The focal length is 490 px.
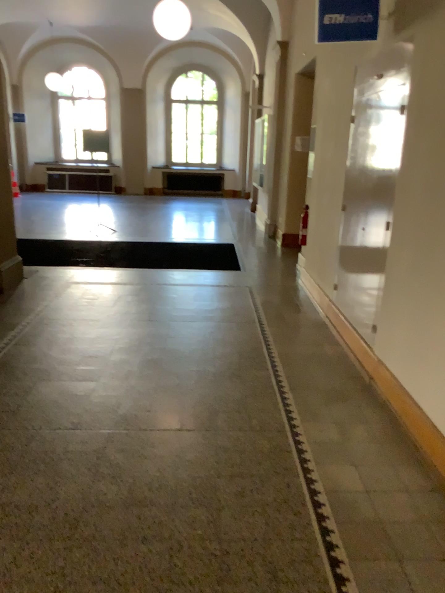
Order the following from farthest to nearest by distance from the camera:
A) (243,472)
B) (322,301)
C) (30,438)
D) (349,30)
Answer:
1. (322,301)
2. (349,30)
3. (30,438)
4. (243,472)

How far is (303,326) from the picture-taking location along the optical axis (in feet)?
14.6

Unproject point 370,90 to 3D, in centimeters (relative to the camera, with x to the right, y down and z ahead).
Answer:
(105, -141, 346)

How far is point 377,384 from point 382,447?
1.95ft

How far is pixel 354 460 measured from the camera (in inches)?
99.4

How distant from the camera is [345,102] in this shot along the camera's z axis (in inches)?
163

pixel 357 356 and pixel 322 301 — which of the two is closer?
pixel 357 356

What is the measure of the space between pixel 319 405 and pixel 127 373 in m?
1.34

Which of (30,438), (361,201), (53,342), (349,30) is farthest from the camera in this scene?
(53,342)

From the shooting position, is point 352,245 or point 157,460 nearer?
point 157,460

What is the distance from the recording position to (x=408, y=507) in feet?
7.26

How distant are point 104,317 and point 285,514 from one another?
2.82 metres

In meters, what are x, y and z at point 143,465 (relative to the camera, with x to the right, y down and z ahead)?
(-0.39, 0.88, 2.45)

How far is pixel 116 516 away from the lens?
2.11 m

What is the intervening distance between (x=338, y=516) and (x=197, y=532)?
621mm

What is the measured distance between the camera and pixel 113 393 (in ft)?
10.3

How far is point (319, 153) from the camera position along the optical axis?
4672 millimetres

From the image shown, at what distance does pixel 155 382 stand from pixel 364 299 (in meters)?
1.58

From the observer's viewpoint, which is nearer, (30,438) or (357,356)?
(30,438)

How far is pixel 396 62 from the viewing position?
3.08 metres

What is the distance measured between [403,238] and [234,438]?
1510 mm

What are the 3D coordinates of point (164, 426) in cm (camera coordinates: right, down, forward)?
(-33, 78, 280)

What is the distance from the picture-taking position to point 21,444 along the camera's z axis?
257 centimetres
